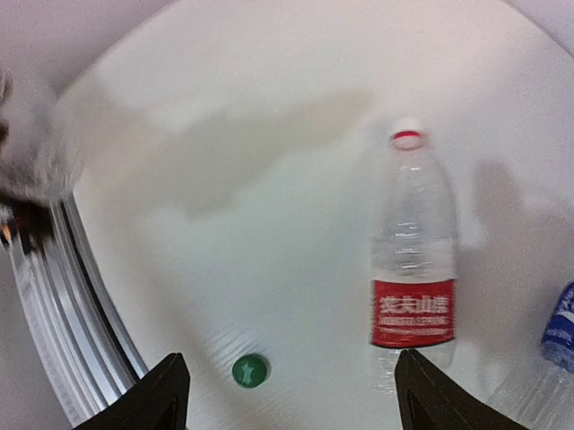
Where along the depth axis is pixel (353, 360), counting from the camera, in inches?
9.3 in
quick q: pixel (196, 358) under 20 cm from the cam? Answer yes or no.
No
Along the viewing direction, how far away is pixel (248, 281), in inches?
10.4 in
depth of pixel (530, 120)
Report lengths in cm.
26.1 cm
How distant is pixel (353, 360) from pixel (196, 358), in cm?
14.1 cm
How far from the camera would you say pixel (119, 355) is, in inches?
10.4 in
